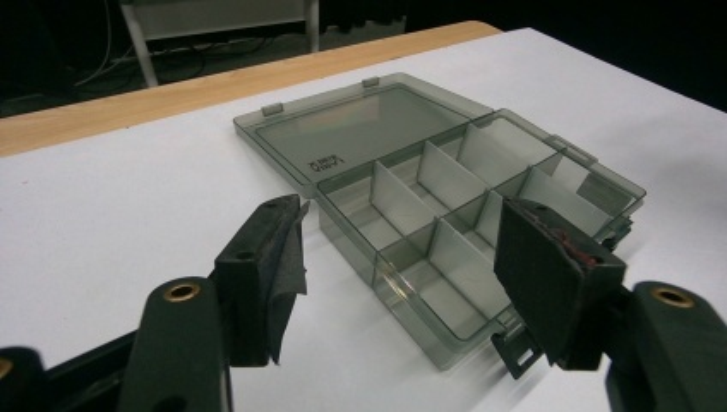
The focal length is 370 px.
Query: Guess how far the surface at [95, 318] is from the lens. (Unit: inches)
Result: About 8.0 in.
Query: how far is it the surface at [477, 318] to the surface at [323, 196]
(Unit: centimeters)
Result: Straight line: 12.0 cm.
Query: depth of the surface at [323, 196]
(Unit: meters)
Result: Maybe 0.233 m.
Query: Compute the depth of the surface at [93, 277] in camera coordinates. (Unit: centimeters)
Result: Depth: 22.1 cm.
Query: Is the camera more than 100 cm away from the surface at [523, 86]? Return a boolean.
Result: False
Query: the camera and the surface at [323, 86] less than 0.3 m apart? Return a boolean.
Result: False
